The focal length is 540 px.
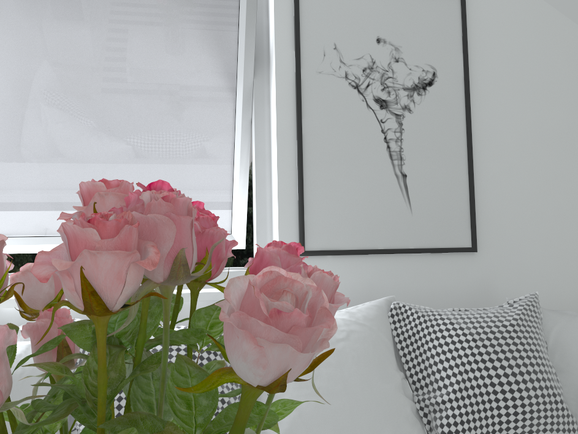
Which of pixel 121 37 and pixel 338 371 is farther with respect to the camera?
pixel 121 37

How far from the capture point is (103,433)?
333mm

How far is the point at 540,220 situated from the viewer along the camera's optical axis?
7.35 feet

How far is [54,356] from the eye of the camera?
49 centimetres

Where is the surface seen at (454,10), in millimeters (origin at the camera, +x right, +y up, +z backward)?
(678, 846, -2220)

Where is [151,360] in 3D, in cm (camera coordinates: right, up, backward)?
(-10, -10, -38)

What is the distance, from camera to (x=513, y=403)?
1491mm

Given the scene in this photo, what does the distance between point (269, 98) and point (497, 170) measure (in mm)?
973

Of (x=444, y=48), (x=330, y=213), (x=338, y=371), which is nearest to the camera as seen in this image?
(x=338, y=371)

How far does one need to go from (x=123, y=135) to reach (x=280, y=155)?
0.68 meters

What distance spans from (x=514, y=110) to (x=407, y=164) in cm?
54

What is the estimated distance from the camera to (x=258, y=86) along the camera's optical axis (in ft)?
7.19

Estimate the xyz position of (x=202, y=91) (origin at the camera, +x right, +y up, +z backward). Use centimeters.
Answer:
(-35, 51, -221)

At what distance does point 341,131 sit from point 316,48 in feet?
1.10

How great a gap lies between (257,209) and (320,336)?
6.20 feet

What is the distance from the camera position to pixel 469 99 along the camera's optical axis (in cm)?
220

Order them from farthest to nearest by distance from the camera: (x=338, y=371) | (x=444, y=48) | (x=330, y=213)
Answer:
(x=444, y=48)
(x=330, y=213)
(x=338, y=371)

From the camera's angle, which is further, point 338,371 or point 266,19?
point 266,19

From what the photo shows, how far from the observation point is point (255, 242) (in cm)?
218

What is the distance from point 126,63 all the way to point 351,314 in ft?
4.24

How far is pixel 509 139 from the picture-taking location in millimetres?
2239

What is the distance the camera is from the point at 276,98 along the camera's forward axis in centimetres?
206
